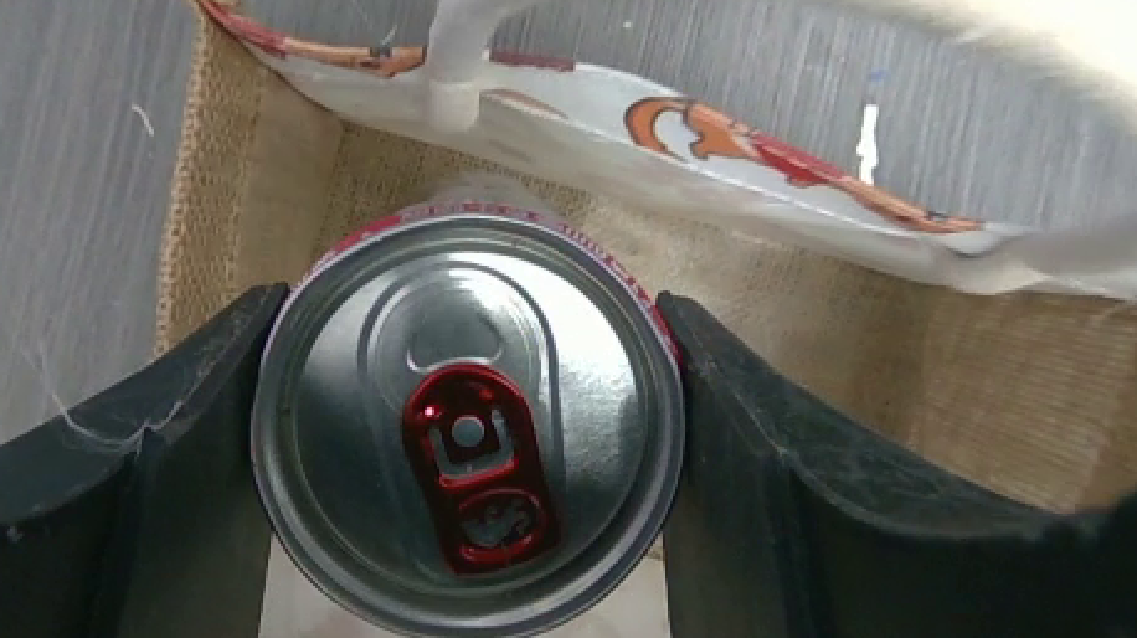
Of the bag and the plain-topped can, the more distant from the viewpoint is the bag.
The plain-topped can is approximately 4.9 centimeters in width.
